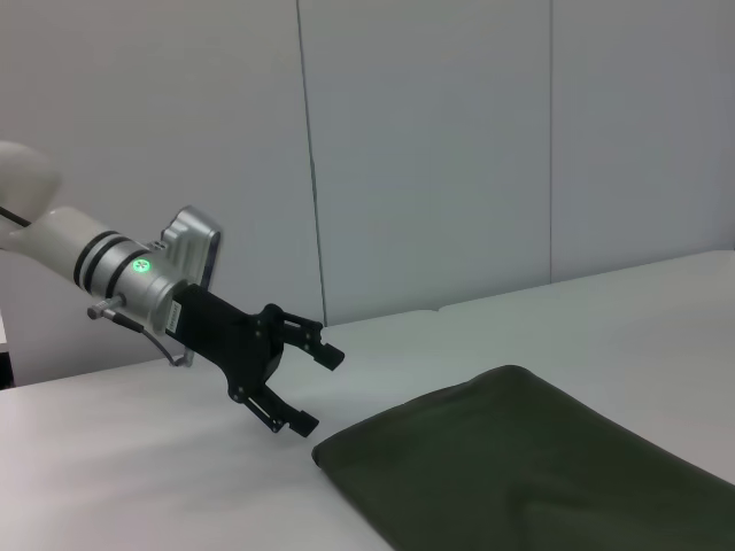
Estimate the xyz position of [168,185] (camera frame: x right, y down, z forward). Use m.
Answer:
(-0.252, -0.113, 0.855)

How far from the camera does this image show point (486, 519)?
0.476 m

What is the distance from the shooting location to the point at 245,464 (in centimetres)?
59.5

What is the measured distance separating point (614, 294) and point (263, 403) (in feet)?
2.096

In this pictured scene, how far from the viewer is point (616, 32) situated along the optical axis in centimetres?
105.0

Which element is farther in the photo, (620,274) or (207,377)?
(620,274)

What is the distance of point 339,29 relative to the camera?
0.885 metres

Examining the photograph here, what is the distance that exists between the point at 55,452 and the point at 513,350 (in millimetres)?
495

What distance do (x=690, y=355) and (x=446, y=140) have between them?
434 millimetres

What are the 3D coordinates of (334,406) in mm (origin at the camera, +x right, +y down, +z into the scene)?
(-40, 131, 700)

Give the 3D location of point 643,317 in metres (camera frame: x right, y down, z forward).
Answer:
(0.347, 0.052, 0.903)

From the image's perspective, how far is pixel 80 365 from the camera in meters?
0.875

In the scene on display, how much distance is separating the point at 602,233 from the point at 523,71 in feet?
1.011

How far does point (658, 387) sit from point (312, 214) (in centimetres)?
48.1

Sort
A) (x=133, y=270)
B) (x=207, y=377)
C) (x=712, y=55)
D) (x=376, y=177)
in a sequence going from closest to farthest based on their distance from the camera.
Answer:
(x=133, y=270), (x=207, y=377), (x=376, y=177), (x=712, y=55)

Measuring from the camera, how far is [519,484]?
51.7 centimetres

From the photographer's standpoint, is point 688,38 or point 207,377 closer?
point 207,377

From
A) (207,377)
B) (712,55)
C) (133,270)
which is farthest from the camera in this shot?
(712,55)

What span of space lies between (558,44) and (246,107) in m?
0.471

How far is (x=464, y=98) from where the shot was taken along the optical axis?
98.2 centimetres

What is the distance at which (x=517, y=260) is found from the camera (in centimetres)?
109.2

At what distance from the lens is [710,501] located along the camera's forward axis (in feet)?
1.563

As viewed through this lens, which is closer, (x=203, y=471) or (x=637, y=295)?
(x=203, y=471)
